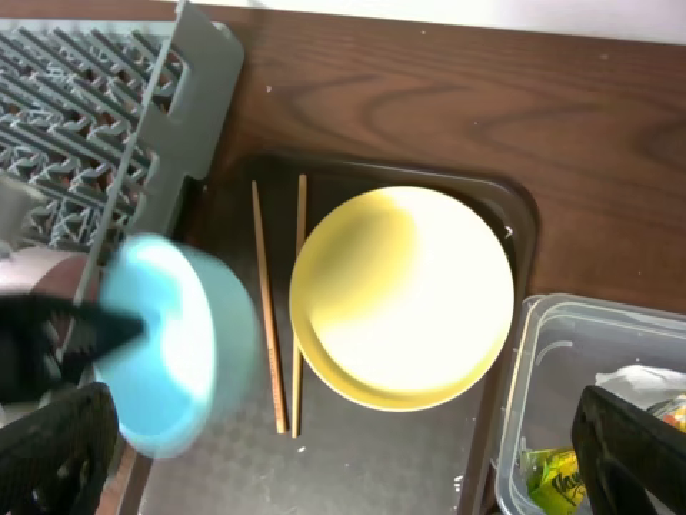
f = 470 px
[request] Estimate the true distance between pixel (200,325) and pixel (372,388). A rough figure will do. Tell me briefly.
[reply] Around 19 cm.
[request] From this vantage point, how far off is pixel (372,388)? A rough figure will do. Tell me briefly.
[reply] Close to 39 cm.
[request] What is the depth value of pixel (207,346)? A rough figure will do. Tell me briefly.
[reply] Estimated at 24 cm.
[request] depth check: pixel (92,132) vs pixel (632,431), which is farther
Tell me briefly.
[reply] Pixel (92,132), I'd say.
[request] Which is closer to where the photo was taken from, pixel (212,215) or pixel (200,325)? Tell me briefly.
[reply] It's pixel (200,325).
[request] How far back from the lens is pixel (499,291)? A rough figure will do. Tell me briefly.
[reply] I'd estimate 37 cm.
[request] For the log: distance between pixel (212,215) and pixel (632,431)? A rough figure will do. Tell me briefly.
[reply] About 44 cm.
